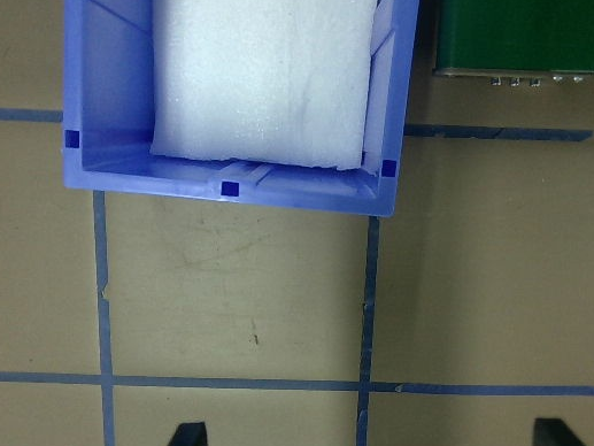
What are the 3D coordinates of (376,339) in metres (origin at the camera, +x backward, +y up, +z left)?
(-0.486, -0.108, -0.073)

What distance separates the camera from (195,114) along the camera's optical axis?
16.62 inches

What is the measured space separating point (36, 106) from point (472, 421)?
48.2 centimetres

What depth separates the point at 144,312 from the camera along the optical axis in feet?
1.60

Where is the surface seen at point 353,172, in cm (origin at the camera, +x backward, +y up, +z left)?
(-43.3, 4.1, -4.6)

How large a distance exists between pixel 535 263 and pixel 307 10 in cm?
29.3

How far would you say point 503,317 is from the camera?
0.48 metres

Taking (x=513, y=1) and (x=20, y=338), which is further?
(x=20, y=338)

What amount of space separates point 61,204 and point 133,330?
128 mm

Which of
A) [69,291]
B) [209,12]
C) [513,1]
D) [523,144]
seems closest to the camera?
[513,1]

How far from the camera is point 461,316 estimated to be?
48.0 cm

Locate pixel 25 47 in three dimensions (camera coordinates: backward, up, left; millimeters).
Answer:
(-451, 142, 220)

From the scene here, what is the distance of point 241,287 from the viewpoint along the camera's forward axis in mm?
481

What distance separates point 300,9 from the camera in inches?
16.05

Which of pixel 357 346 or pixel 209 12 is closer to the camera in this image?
pixel 209 12

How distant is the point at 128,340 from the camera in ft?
1.62

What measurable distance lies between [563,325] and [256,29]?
0.37 meters

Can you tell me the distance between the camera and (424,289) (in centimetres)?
47.7

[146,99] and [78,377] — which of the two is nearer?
[146,99]

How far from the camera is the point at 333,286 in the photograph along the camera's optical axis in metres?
0.48

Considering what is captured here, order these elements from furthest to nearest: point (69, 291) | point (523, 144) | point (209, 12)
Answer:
point (69, 291)
point (523, 144)
point (209, 12)

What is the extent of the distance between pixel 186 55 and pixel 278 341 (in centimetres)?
25.7

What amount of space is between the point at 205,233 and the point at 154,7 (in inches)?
7.23
